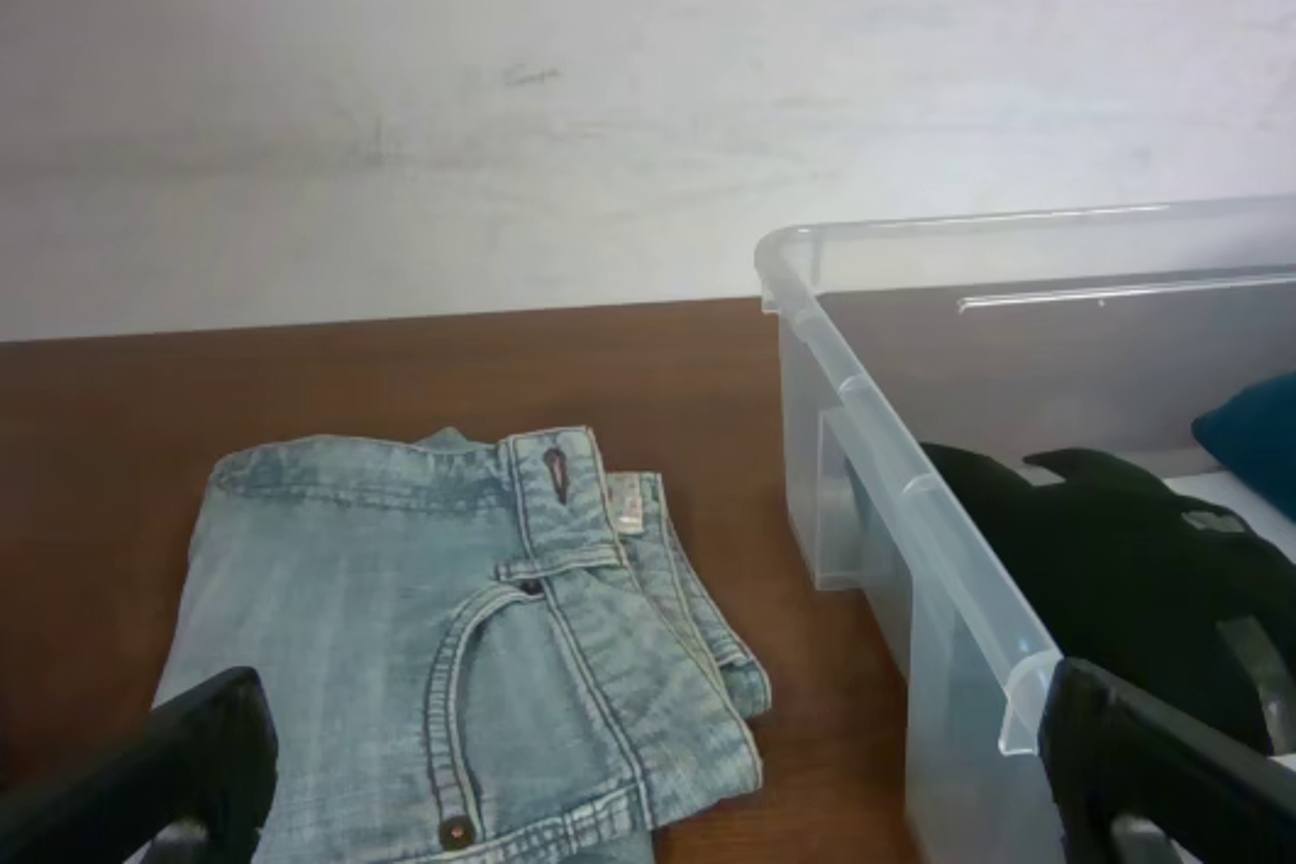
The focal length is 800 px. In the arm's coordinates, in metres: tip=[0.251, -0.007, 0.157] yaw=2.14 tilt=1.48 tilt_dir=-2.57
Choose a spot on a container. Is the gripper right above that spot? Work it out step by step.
Container: pixel (906, 484)
Going straight down, the gripper lands: below the image
Offset right in the image ≈ 0.058 m
Offset up in the image ≈ 0.093 m
Image right, in the arm's axes = (cos(yaw), sin(yaw)) = (cos(2.14), sin(2.14)) = (-0.539, 0.842)
Image up, in the arm's axes = (-sin(yaw), cos(yaw)) = (-0.842, -0.539)
Move = offset right * image right + offset up * image up = 0.058 * (-0.539, 0.842) + 0.093 * (-0.842, -0.539) = (-0.110, -0.001) m
New position = tip + move = (0.251, -0.007) + (-0.110, -0.001) = (0.141, -0.008) m
Distance to move = sqrt((-0.110)^2 + (-0.001)^2) = 0.110 m
Lined up (within 0.02 m)? 0.110 >= 0.02, so no
